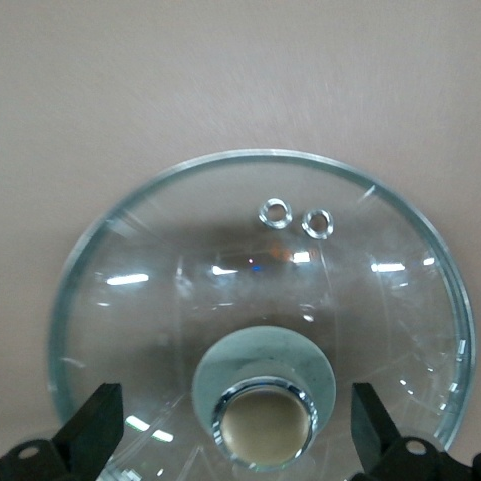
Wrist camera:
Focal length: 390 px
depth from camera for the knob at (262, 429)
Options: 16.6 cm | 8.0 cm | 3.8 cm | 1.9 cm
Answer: 16.6 cm
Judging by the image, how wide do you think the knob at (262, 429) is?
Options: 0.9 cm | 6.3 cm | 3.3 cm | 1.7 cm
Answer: 6.3 cm
